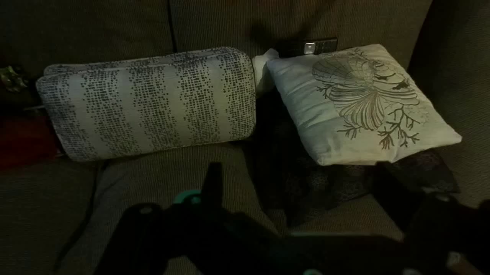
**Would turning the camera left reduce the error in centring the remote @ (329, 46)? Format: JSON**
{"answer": "no"}

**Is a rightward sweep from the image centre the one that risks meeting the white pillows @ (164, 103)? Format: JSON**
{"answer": "no"}

